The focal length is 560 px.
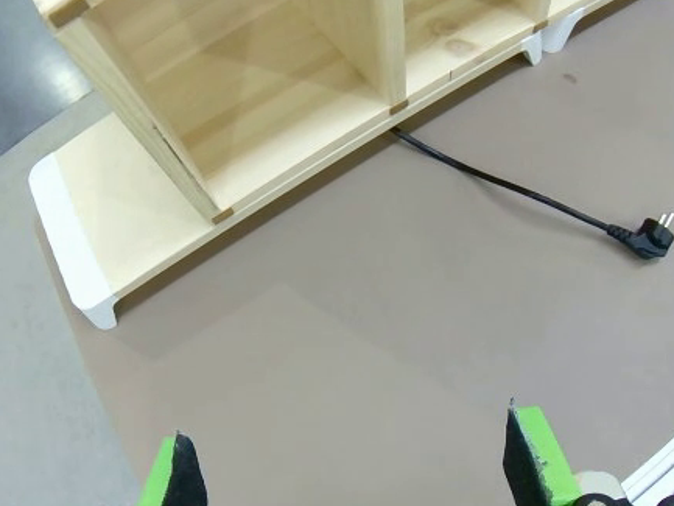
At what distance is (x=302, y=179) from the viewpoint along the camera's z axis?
515 mm

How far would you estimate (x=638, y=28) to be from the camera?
592 mm

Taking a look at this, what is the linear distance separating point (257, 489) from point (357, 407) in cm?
11.8

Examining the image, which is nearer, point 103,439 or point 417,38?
point 417,38

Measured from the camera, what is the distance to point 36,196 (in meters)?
0.537

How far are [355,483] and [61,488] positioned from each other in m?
0.966

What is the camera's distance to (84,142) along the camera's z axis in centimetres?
55.3

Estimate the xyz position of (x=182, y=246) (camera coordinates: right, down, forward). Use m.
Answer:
(-0.140, -0.006, 0.499)

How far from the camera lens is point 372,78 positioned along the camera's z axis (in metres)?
0.505

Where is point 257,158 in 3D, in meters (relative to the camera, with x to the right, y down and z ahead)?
(-0.071, -0.086, 0.503)

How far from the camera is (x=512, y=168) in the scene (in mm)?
548

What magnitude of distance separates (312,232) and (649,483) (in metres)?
0.471

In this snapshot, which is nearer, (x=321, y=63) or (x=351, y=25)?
(x=351, y=25)

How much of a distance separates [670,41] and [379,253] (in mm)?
463

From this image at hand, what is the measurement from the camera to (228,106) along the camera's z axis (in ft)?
1.727

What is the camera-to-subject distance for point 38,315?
1.251 metres

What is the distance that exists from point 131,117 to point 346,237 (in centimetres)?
26.3

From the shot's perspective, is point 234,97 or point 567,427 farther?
point 234,97

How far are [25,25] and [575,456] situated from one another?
2.090 m

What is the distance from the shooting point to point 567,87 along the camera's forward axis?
22.56 inches

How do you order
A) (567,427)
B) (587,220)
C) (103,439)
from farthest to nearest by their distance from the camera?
(103,439), (587,220), (567,427)

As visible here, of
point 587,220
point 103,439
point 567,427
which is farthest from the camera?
point 103,439

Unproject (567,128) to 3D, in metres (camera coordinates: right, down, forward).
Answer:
(0.245, -0.133, 0.557)
